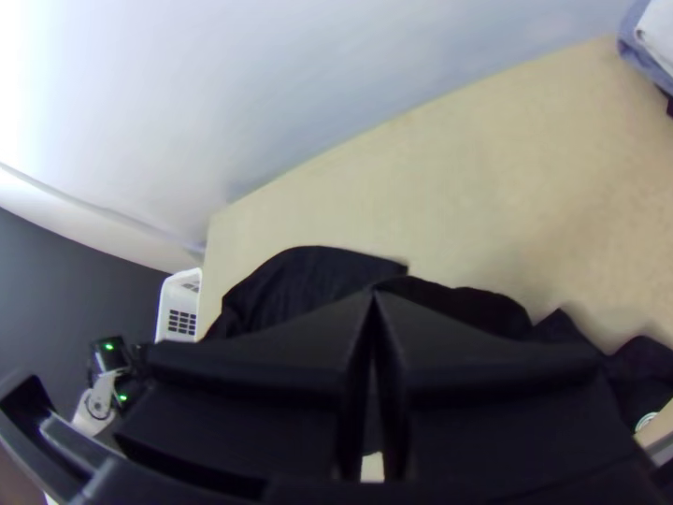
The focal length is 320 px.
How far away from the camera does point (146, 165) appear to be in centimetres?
68.7

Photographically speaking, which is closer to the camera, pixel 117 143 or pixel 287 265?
pixel 287 265

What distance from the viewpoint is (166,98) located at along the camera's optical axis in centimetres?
48.8

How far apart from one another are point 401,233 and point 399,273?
5.0 centimetres

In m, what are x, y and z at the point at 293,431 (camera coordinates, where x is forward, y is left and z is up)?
(0.037, 0.006, -0.024)

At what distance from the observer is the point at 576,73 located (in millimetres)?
242

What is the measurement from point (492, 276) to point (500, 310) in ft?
0.16

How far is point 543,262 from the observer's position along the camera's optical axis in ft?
0.82

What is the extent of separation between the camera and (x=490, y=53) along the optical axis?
363mm

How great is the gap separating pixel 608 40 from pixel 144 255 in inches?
66.45

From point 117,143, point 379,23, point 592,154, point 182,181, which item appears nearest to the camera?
point 592,154

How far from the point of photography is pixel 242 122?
562 mm

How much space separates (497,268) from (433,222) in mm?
95

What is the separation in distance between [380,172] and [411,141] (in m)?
0.06

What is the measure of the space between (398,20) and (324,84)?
16.6cm

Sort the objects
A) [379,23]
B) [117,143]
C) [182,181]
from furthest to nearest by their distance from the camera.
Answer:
[182,181], [117,143], [379,23]

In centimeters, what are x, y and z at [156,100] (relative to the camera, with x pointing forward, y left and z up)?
(48.9, 35.2, 27.0)

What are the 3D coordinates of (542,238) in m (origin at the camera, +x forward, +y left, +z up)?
(0.253, -0.189, 0.009)

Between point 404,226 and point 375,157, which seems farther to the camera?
point 375,157

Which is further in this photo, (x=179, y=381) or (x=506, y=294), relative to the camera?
(x=506, y=294)

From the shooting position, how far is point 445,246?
1.075 ft

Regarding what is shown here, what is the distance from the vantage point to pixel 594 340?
0.20m

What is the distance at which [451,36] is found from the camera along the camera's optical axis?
0.35 meters
